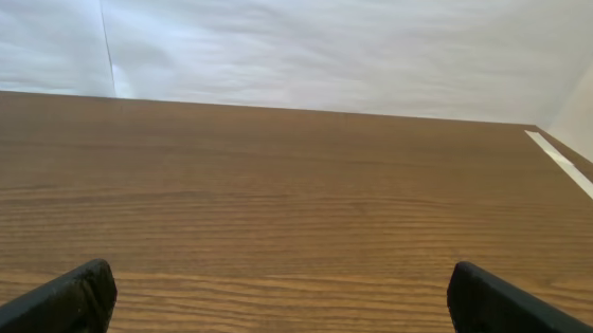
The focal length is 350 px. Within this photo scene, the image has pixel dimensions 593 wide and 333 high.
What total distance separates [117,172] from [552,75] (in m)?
0.744

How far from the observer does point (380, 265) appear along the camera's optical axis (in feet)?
1.112

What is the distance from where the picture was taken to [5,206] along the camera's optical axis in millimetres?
342

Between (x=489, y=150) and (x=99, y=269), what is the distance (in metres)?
0.625

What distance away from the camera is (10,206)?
1.125 feet

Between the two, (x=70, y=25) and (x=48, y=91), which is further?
(x=48, y=91)

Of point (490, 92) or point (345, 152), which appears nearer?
point (345, 152)

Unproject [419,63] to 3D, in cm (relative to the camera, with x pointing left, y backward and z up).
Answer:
(-21.3, -61.5, 17.8)

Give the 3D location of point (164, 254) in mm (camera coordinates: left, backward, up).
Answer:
(124, -318, -83)

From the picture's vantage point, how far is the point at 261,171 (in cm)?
45.4

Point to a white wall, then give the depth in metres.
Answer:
[313, 42], 0.577 metres

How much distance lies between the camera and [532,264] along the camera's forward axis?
365 mm

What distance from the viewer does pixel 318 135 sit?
563 mm

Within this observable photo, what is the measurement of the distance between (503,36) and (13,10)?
0.784m

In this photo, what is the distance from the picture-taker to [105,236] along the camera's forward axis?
32.6cm

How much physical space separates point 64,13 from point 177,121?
23.4 cm

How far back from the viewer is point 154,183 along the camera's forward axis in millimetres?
406

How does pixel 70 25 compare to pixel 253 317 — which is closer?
pixel 253 317
